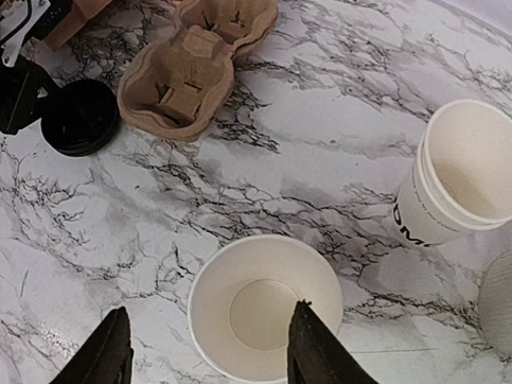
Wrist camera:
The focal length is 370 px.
Query: Can you tell which is nearer the fingertips, the cup at 470,181 or the black lid at 81,120?
Result: cup
Query: How far must the end effector move forward until its tips are level with the ribbed white container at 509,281? Report lengths in m.
Result: 0.075
Query: Is the ribbed white container left or right of the robot hand?
Result: right
